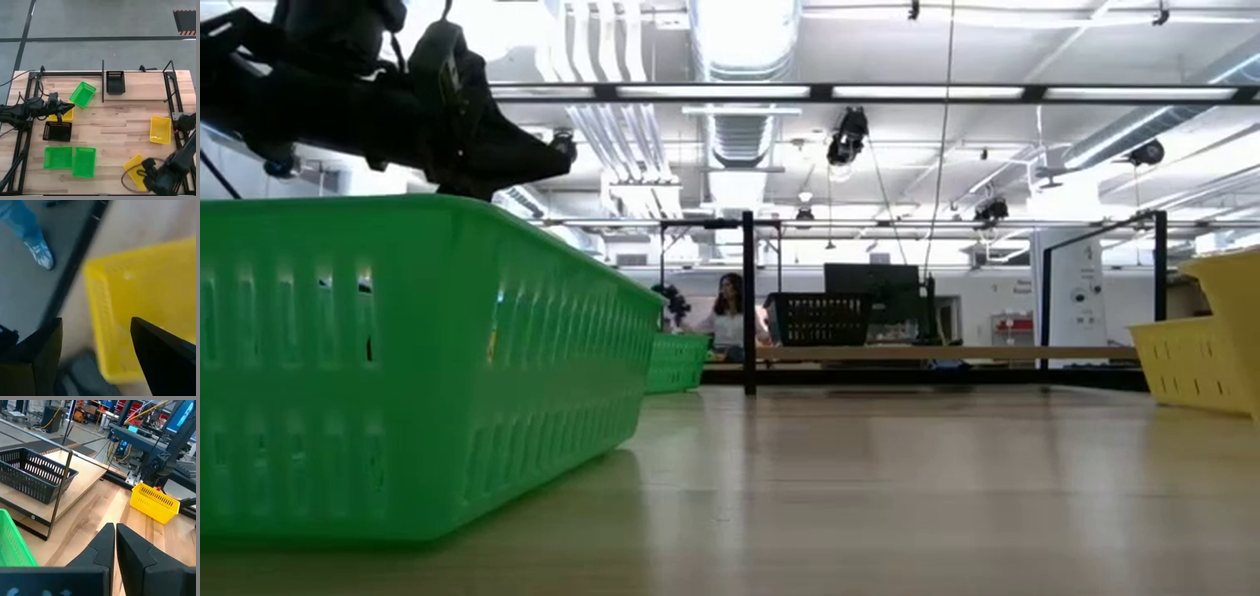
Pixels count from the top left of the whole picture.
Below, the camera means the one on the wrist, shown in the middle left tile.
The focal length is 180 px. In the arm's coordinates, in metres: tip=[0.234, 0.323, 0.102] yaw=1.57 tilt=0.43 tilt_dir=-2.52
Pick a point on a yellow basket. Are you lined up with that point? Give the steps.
Yellow basket: pixel (172, 298)
Spot straight below the gripper: (119, 312)
Gap right in the picture ≈ 0.062 m
Gap up in the picture ≈ 0.019 m
Picture right, in the arm's axes = (cos(yaw), sin(yaw)) = (cos(1.57), sin(1.57)) = (0.001, 1.000)
Picture up, in the arm's axes = (-sin(yaw), cos(yaw)) = (-1.000, 0.001)
Move = gap right × picture right + gap up × picture up = 0.062 × (0.001, 1.000) + 0.019 × (-1.000, 0.001) = (-0.019, 0.062) m
Target = tip + move = (0.234, 0.323) + (-0.019, 0.062) = (0.215, 0.385) m
Length of the move = √((-0.019)² + 0.062²) = 0.065 m
Lined up (within 0.02 m)? 0.065 ≥ 0.02, so no
